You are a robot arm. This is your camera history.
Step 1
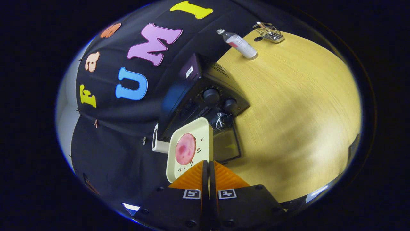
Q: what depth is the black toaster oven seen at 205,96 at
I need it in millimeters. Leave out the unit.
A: 223
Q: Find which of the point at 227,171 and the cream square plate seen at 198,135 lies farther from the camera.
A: cream square plate seen at 198,135
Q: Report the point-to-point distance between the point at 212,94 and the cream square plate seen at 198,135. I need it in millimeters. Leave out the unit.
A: 100
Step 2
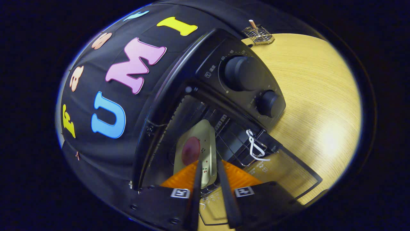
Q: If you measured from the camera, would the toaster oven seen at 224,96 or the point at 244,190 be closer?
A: point at 244,190
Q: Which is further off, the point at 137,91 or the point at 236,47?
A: point at 137,91
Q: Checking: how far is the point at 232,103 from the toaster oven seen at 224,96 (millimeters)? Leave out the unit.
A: 13
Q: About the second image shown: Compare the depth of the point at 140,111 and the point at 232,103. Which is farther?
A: point at 140,111
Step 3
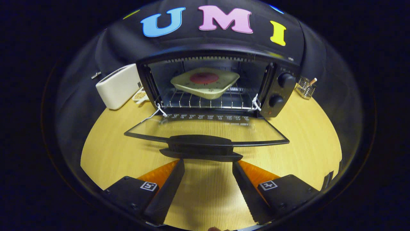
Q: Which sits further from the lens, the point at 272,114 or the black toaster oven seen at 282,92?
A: point at 272,114
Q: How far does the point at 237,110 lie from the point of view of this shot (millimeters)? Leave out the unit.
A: 254
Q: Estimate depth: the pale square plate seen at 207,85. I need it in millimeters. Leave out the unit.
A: 216
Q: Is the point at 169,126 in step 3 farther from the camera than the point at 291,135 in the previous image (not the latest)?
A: Yes
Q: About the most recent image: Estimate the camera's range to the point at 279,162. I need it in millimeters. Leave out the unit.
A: 167
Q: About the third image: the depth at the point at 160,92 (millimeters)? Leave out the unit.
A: 223
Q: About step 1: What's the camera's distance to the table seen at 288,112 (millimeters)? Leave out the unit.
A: 198
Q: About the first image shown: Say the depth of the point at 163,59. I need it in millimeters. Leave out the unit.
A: 560
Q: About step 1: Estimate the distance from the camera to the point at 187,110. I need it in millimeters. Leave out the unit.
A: 274
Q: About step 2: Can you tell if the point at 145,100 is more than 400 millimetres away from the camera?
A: Yes
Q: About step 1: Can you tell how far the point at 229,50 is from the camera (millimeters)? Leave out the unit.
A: 492
